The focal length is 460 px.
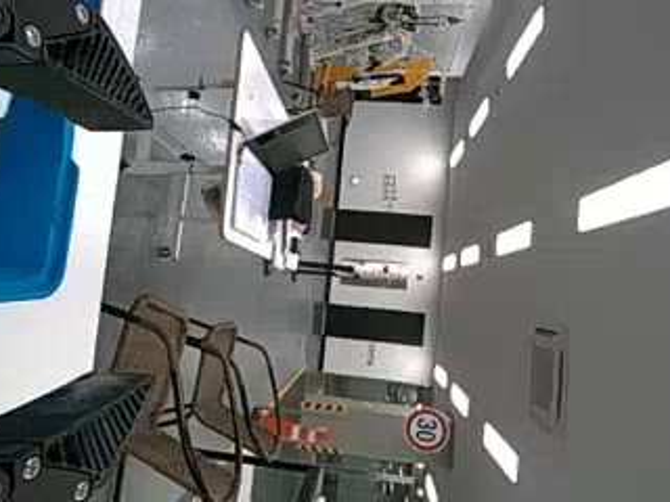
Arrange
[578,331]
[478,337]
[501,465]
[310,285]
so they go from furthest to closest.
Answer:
[310,285]
[478,337]
[501,465]
[578,331]

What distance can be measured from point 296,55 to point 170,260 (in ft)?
10.847

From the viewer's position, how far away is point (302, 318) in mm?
8182

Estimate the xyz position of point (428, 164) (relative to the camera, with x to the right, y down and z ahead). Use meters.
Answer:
(1.874, -1.764, 9.282)

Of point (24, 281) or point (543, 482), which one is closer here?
point (24, 281)

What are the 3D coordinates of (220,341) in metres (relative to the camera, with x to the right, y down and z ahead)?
(-0.494, 0.393, 1.944)

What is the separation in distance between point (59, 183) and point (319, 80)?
260.18 inches

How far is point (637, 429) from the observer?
277.0 cm

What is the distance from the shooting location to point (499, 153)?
641.9cm

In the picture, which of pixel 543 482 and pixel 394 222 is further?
pixel 394 222

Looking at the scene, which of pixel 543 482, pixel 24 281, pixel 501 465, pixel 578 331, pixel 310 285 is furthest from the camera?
pixel 310 285

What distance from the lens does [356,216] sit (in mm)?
9606

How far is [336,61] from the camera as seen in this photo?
6.520 meters

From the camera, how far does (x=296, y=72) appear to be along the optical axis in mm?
5102

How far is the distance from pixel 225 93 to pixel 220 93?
2.41 inches

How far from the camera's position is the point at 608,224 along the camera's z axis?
3.331 m

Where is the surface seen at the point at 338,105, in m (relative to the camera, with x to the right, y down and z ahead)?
(0.028, -1.529, 4.765)

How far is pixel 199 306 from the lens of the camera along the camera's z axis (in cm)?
311.4

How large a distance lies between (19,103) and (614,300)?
3.560 metres

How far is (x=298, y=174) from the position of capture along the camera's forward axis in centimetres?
159.2

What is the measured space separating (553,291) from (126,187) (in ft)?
12.191

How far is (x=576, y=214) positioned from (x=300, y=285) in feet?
14.935

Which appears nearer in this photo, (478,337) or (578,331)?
(578,331)
